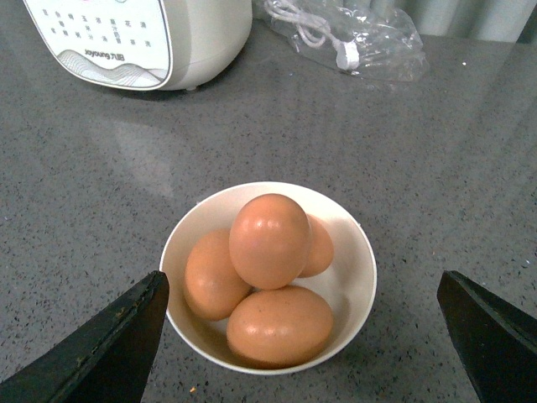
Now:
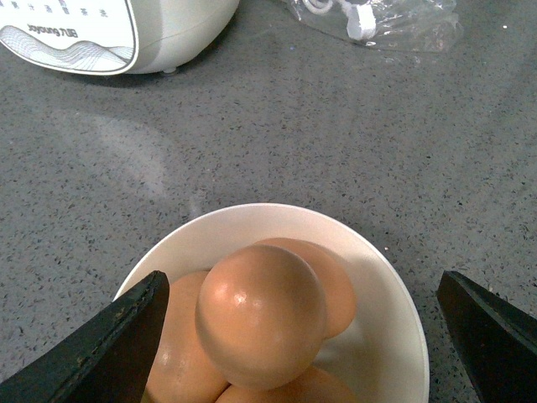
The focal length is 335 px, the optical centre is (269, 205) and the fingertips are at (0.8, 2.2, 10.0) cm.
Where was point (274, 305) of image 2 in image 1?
[280, 228]
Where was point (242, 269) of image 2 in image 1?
[259, 207]
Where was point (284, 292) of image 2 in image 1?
[285, 220]
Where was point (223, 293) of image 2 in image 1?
[248, 222]
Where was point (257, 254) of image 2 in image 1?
[269, 197]
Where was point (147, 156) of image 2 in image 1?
[175, 154]
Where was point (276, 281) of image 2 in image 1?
[281, 214]
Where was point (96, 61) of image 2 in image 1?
[136, 79]
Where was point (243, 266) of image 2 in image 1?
[260, 205]
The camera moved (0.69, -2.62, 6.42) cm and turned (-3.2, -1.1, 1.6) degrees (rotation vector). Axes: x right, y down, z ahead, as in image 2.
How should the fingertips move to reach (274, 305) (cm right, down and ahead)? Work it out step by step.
Match in image 1: (280, 228)
Lens distortion: small
With the camera's turn undone = (280, 228) rotated by (3.2, 1.1, -1.6) degrees = (287, 209)
Disparity in y = 209 - 305 = -96 px
Pixels from centre = 209 - 205 = 4 px
Depth = (focal length * move down - pixels from centre * move ahead) / disparity = (335 * (-2.62) - 4 * 6.42) / (-96) = (-877.7 - 25.68) / (-96) = -903.38 / (-96) = 9.4 cm
Right of the camera = (x - centre x) * depth / focal length = (274 - 269) * 9.4 / 335 = 0.1 cm
Down from the camera = (y - centre y) * depth / focal length = (305 - 205) * 9.4 / 335 = 2.8 cm
From the fingertips = (right, down, depth) - fingertips = (0.1, 2.8, 9.4) - (0.8, 2.2, 10.0) = (-0.7, 0.6, -0.6) cm
Between the fingers? yes
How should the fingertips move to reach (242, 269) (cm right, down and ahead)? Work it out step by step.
Match in image 1: (259, 207)
Lens distortion: small
With the camera's turn undone = (259, 207) rotated by (3.2, 1.1, -1.6) degrees = (265, 188)
Disparity in y = 188 - 269 = -81 px
Pixels from centre = 188 - 205 = -17 px
Depth = (focal length * move down - pixels from centre * move ahead) / disparity = (335 * (-2.62) - (-17) * 6.42) / (-81) = (-877.7 - (-109.14)) / (-81) = -768.56 / (-81) = 9.5 cm
Right of the camera = (x - centre x) * depth / focal length = (242 - 269) * 9.5 / 335 = -0.8 cm
Down from the camera = (y - centre y) * depth / focal length = (269 - 205) * 9.5 / 335 = 1.8 cm
From the fingertips = (right, down, depth) - fingertips = (-0.8, 1.8, 9.5) - (0.8, 2.2, 10.0) = (-1.6, -0.4, -0.5) cm
Between the fingers? yes
